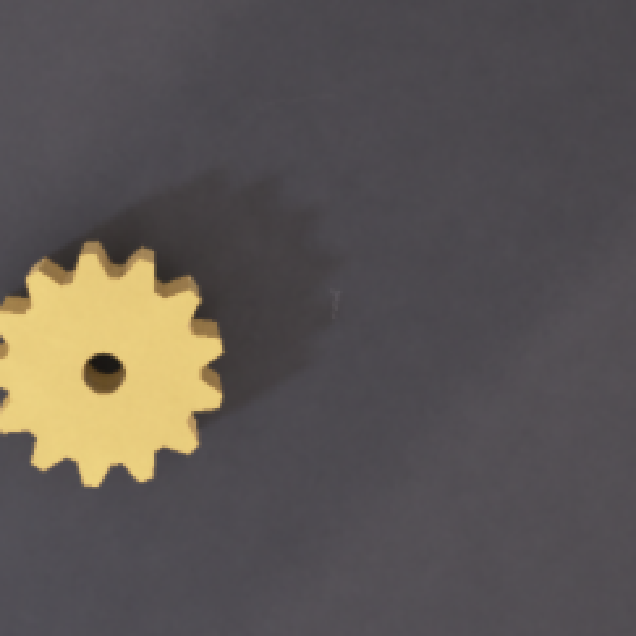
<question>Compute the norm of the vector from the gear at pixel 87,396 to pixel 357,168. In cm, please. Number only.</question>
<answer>6.3</answer>
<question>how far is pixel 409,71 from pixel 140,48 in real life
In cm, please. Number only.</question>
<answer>4.7</answer>
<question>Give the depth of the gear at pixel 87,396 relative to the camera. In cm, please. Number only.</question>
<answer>19.5</answer>
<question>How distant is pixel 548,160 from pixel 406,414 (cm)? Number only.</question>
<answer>5.3</answer>
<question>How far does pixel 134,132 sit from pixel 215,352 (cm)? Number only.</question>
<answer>4.1</answer>
